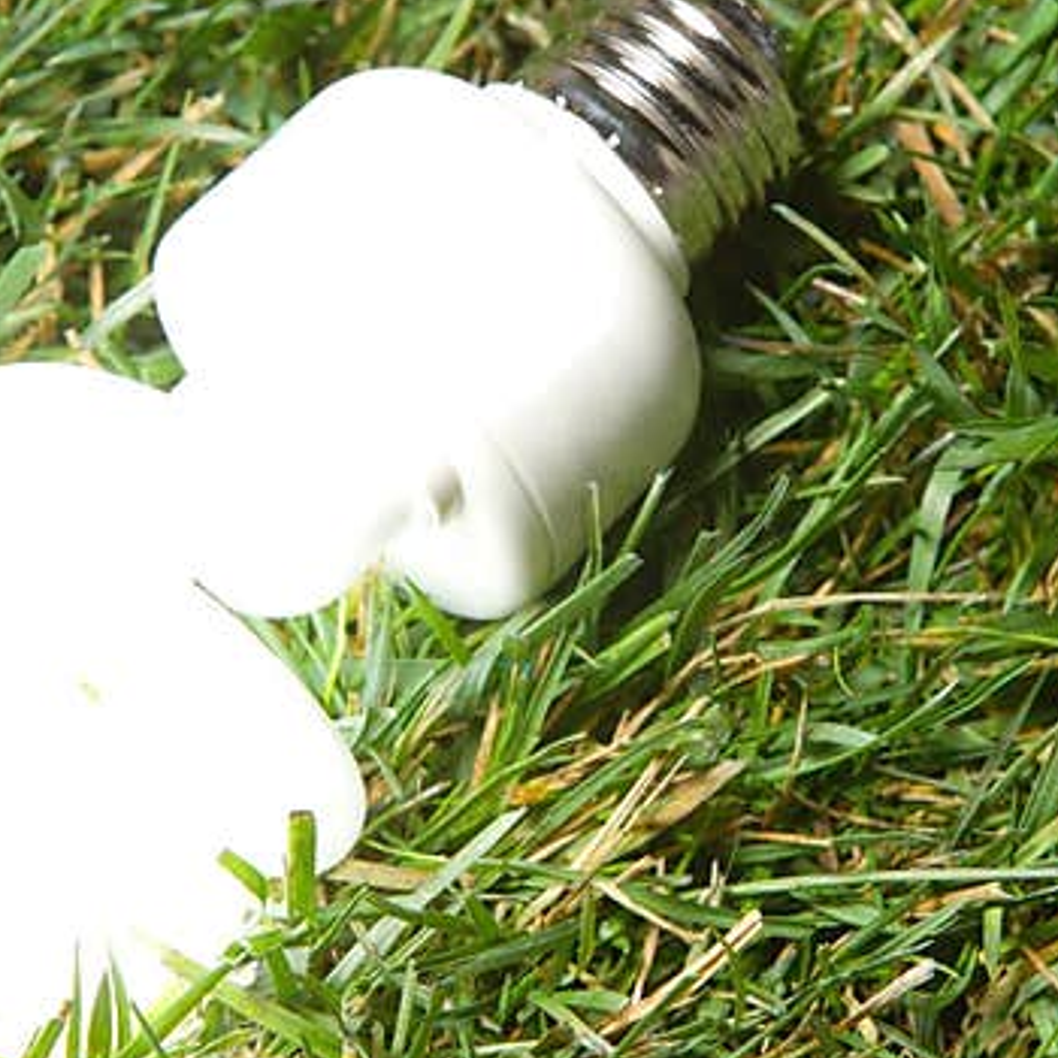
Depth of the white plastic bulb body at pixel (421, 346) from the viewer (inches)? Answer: 15.3 inches.
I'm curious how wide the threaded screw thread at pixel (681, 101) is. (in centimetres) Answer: 2.4 centimetres.
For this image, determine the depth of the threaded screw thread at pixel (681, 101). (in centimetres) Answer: 41.4 centimetres.
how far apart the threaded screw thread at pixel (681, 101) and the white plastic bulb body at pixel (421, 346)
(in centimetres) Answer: 4.4 centimetres.
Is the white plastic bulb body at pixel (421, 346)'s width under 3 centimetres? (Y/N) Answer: N.
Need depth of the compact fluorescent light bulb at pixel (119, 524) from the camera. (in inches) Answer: 15.0 inches.
